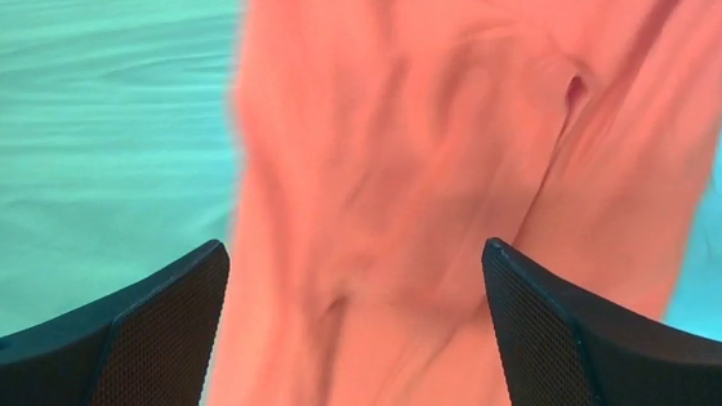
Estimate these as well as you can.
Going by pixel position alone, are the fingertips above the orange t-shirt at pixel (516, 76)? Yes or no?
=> no
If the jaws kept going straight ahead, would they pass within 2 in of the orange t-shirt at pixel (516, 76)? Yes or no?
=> no
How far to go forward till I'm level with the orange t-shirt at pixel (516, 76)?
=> about 107 mm
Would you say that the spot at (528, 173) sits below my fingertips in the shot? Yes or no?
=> no
